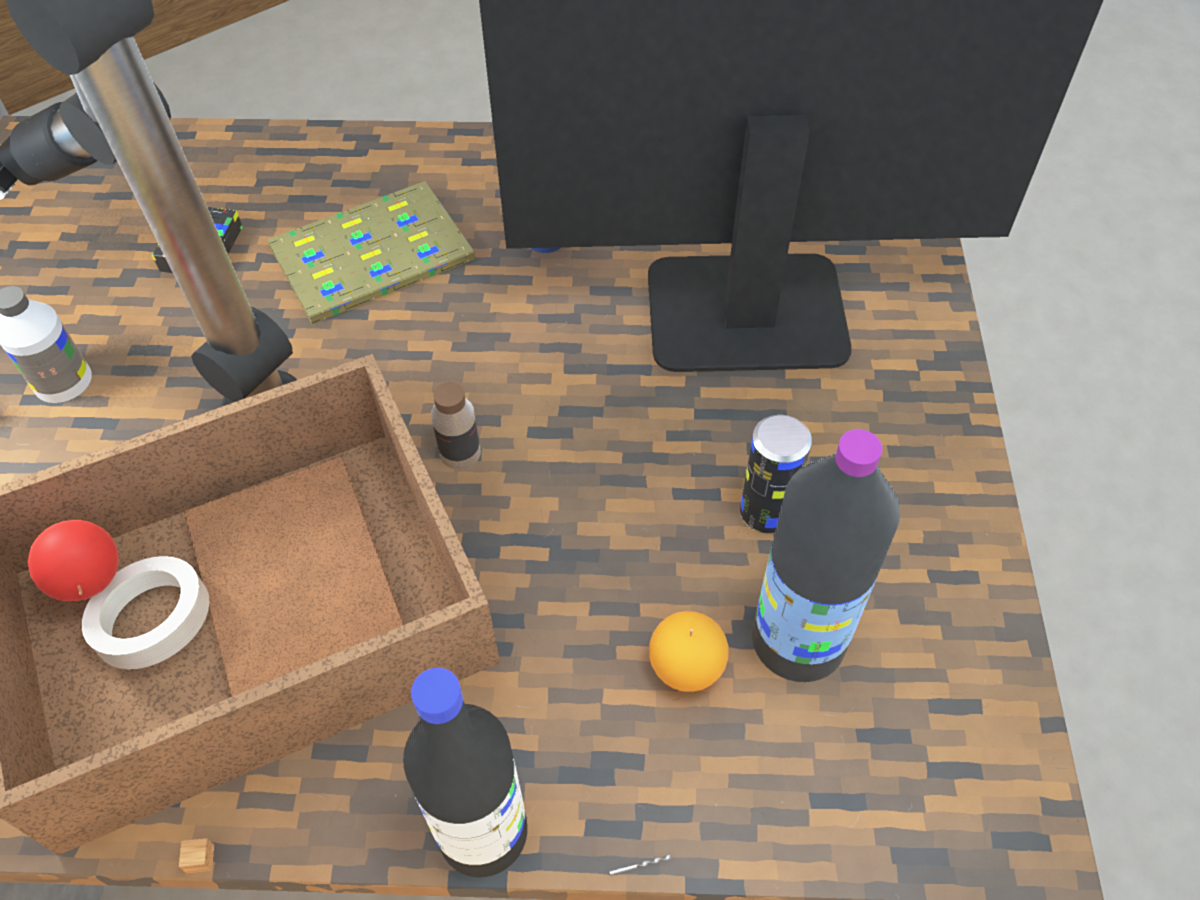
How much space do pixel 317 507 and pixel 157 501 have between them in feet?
0.512

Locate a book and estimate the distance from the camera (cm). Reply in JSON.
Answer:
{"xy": [370, 251], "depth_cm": 130.4}

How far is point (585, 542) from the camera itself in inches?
42.88

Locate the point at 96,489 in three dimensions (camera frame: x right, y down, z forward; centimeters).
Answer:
(-47.2, 3.7, 103.2)

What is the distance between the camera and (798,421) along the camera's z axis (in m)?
1.005

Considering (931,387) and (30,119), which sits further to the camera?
(931,387)

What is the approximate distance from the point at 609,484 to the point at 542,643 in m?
0.188

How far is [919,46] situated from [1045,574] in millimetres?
1418

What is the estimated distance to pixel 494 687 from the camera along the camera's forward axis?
100.3 cm

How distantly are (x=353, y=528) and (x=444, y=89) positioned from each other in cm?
218.9

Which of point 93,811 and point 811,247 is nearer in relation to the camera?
point 93,811

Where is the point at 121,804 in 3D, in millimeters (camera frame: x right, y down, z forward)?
(-392, 291, 903)

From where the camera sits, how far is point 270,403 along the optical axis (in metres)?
1.047

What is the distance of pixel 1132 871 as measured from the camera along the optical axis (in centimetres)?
180.7

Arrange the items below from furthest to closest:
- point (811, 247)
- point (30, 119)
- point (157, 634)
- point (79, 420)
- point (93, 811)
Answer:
point (811, 247) → point (79, 420) → point (30, 119) → point (157, 634) → point (93, 811)

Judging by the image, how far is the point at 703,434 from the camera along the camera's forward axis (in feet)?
3.815

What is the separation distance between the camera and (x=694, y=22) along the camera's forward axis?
0.946m

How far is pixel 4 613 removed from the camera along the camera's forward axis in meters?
0.989
